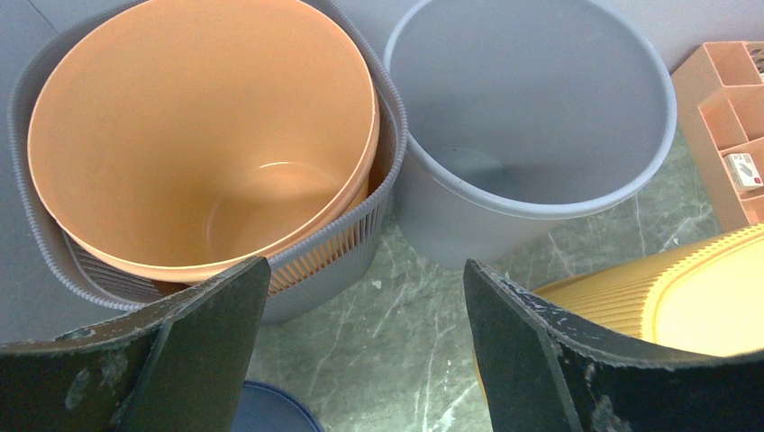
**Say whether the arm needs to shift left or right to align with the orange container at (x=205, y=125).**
left

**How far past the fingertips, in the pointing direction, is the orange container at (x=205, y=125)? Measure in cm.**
Close to 26.2 centimeters.

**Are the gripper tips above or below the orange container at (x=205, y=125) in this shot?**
The gripper tips appear below the orange container at (x=205, y=125) in the shot.

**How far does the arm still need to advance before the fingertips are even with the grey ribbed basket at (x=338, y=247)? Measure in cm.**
9.3 centimeters ahead.

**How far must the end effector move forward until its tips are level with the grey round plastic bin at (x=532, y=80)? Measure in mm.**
Around 316 millimeters to go.

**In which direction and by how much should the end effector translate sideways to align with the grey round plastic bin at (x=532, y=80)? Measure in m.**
Around 0.173 meters right.

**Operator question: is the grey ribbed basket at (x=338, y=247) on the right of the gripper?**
No

